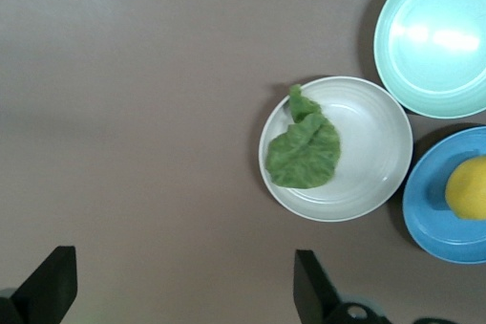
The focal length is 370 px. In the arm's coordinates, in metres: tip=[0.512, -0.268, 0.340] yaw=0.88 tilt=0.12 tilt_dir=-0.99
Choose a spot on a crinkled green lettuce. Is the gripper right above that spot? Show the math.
Crinkled green lettuce: pixel (303, 157)
Spot straight below the gripper: (210, 120)
Error right in the picture ≈ 0.123 m
Error up in the picture ≈ -0.050 m
Picture right, in the arm's axes = (cos(yaw), sin(yaw)) = (cos(0.88), sin(0.88)) = (0.637, 0.771)
Picture up, in the arm's axes = (-sin(yaw), cos(yaw)) = (-0.771, 0.637)
Move = error right × picture right + error up × picture up = 0.123 × (0.637, 0.771) + (-0.050) × (-0.771, 0.637) = (0.117, 0.063) m
New position = tip + move = (0.512, -0.268) + (0.117, 0.063) = (0.629, -0.205) m
Length of the move = √(0.117² + 0.063²) = 0.133 m
Lined up (within 0.02 m)? 0.133 ≥ 0.02, so no
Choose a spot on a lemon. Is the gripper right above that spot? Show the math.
Lemon: pixel (478, 185)
Spot straight below the gripper: (210, 120)
Error right in the picture ≈ 0.326 m
Error up in the picture ≈ -0.074 m
Picture right, in the arm's axes = (cos(yaw), sin(yaw)) = (cos(0.88), sin(0.88)) = (0.637, 0.771)
Picture up, in the arm's axes = (-sin(yaw), cos(yaw)) = (-0.771, 0.637)
Move = error right × picture right + error up × picture up = 0.326 × (0.637, 0.771) + (-0.074) × (-0.771, 0.637) = (0.265, 0.204) m
New position = tip + move = (0.512, -0.268) + (0.265, 0.204) = (0.777, -0.064) m
Length of the move = √(0.265² + 0.204²) = 0.334 m
Lined up (within 0.02 m)? 0.334 ≥ 0.02, so no
